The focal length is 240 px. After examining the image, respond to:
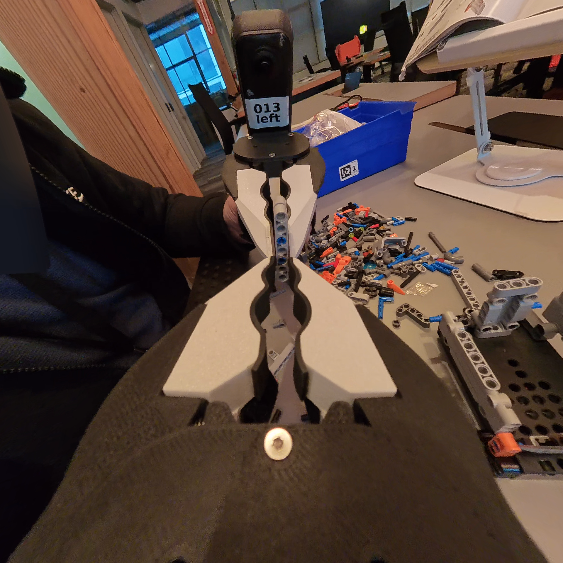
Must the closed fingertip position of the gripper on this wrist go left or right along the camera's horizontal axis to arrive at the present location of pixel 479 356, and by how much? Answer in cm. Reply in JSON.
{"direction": "right", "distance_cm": 12.2}

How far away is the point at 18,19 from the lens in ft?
1.581

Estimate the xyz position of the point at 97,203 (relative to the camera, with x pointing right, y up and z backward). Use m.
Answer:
(-0.255, 0.108, -0.326)

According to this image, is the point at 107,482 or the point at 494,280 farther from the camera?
the point at 494,280

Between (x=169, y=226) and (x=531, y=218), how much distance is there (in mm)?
508

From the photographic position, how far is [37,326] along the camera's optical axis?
0.210m

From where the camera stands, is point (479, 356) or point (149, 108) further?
point (149, 108)

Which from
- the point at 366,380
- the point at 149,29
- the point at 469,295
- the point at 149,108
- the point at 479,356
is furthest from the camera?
the point at 149,29

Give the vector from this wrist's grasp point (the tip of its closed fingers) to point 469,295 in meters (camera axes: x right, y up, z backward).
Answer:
(0.183, -0.029, -0.079)

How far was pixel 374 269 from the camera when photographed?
0.985ft

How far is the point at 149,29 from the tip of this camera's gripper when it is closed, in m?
7.094

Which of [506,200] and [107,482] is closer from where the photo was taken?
[107,482]

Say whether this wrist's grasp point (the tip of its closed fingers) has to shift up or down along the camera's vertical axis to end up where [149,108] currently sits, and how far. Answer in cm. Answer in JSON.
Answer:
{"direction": "up", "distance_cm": 48.9}

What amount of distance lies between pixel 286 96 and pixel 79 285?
284 millimetres

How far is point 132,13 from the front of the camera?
4039mm

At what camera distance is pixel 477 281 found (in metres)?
0.249

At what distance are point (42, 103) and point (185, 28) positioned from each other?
500.0cm

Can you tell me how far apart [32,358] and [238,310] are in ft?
0.721

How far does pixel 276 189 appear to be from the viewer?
0.228 metres

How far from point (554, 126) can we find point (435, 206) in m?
0.295

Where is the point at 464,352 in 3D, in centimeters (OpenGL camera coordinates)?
(11.7, -4.6, -15.2)

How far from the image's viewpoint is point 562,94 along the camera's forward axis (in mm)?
1552

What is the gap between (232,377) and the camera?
0.067m

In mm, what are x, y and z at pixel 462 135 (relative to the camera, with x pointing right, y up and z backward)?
(392, 317, -512)

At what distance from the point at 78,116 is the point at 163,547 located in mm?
864

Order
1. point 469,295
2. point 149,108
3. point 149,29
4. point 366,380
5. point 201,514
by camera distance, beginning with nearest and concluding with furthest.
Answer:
point 201,514 → point 366,380 → point 469,295 → point 149,108 → point 149,29

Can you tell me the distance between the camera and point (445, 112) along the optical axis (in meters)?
0.643
